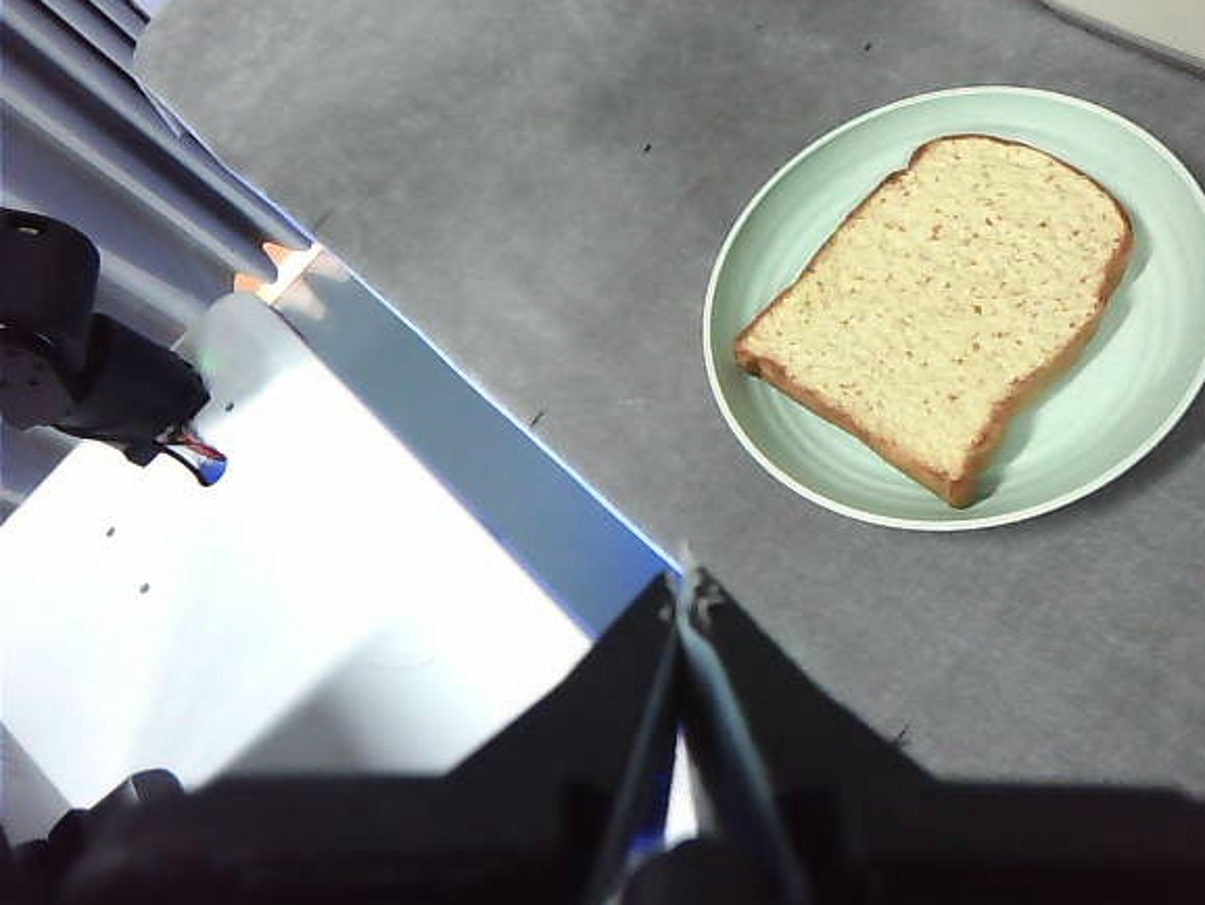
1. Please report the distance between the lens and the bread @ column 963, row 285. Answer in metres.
0.373 metres
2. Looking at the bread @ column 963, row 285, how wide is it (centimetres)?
11.1 centimetres
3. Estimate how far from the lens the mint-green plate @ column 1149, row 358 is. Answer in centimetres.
35.1 centimetres
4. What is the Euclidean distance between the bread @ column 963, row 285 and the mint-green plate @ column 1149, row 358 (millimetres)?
72 millimetres
